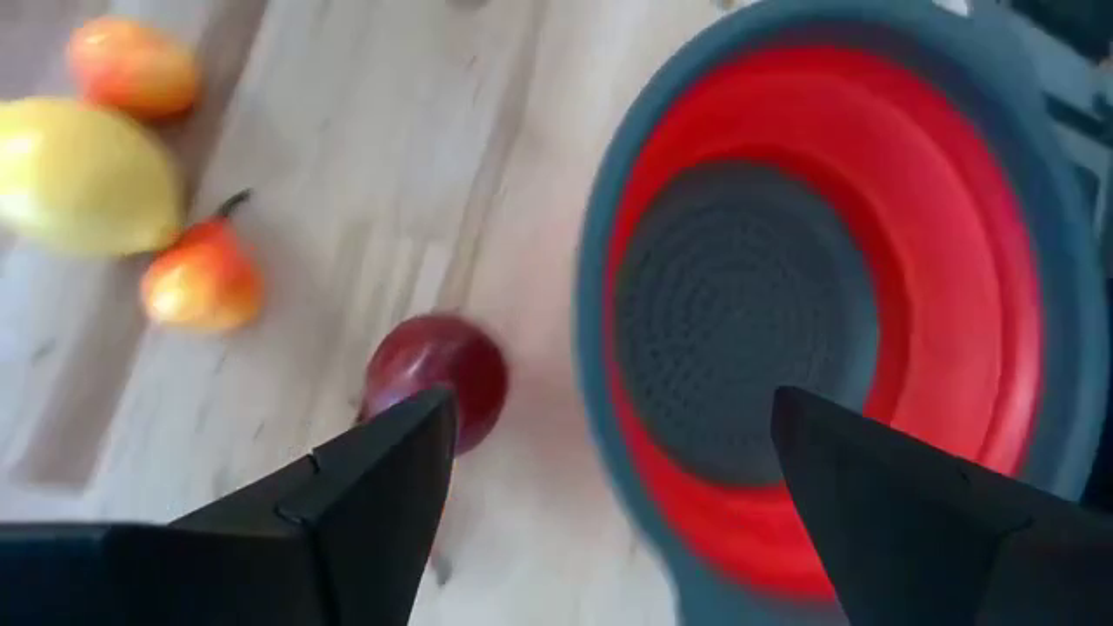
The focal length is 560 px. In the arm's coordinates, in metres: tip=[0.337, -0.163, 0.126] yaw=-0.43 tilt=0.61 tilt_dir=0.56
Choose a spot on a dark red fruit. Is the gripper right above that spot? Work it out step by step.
Dark red fruit: at (440, 369)
Spot straight below the gripper: (469, 407)
Offset right in the image ~ -0.019 m
Offset up in the image ~ 0.013 m
Image right, in the arm's axes = (cos(yaw), sin(yaw)) = (cos(-0.43), sin(-0.43)) = (0.909, -0.417)
Image up, in the arm's axes = (-sin(yaw), cos(yaw)) = (0.417, 0.909)
Move = offset right * image right + offset up * image up = -0.019 * (0.909, -0.417) + 0.013 * (0.417, 0.909) = (-0.012, 0.020) m
Goal = tip + move = (0.337, -0.163) + (-0.012, 0.020) = (0.325, -0.143) m
Length of the move = sqrt((-0.012)**2 + 0.020**2) = 0.023 m
Lined up (within 0.02 m)? 0.023 >= 0.02, so no
